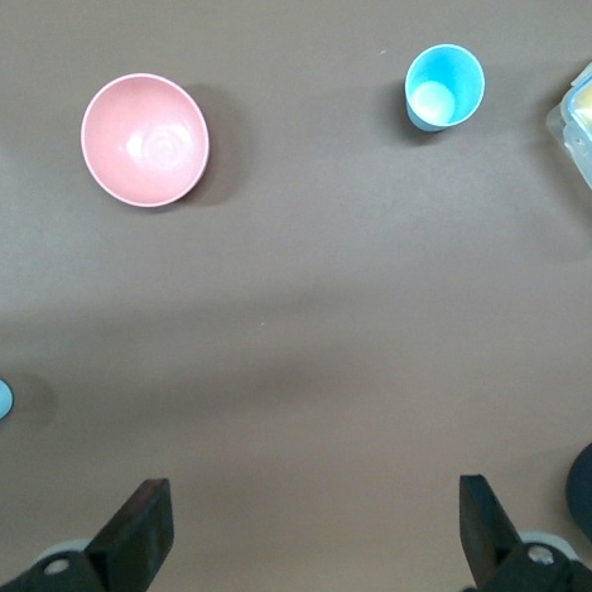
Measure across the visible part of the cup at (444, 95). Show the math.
Real size ≈ 8.6 cm
Endpoints: (444, 44), (444, 128)
Apparent size = 128 - 44 = 84 px
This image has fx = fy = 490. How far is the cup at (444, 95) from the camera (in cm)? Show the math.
Distance from the camera = focal length × real size / apparent size = 490 × 8.6 / 84 = 50.2 cm
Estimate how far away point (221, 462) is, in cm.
62.1
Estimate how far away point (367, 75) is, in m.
0.546
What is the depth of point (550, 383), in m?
0.598
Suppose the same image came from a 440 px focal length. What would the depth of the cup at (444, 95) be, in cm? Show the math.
Distance from the camera = focal length × real size / apparent size = 440 × 8.6 / 84 = 45.0 cm
